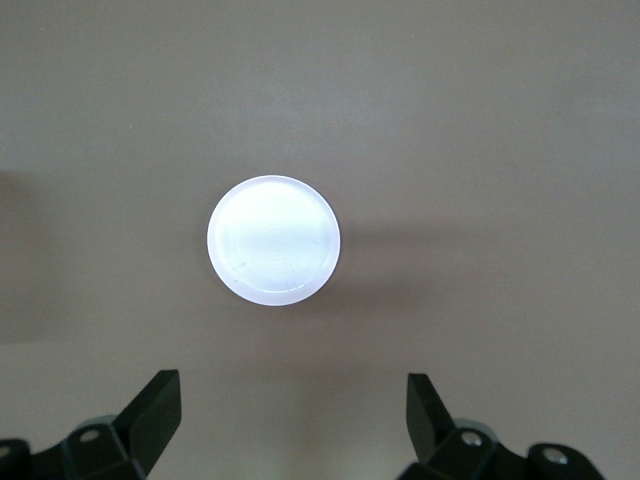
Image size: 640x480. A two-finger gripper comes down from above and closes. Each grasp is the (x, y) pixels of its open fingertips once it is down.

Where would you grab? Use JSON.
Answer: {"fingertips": [[310, 265], [333, 280]]}

